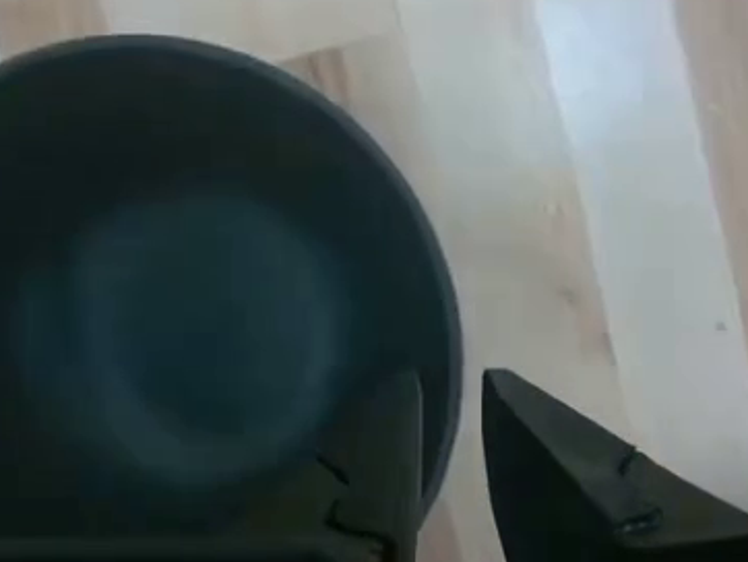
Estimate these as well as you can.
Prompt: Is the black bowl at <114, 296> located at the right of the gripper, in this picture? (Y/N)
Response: N

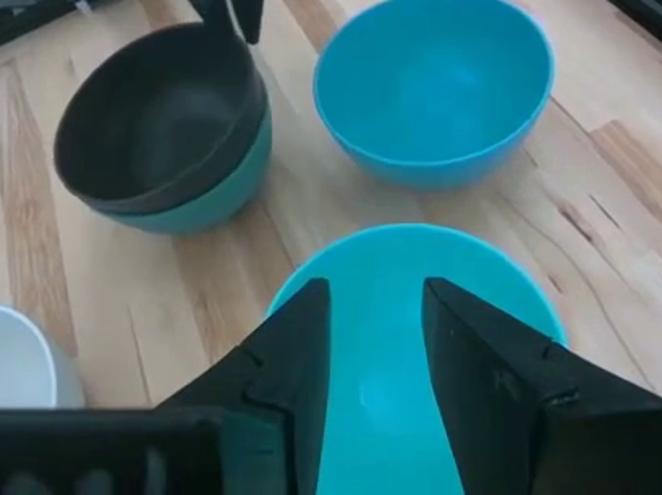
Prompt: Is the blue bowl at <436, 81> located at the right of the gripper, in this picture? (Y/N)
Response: Y

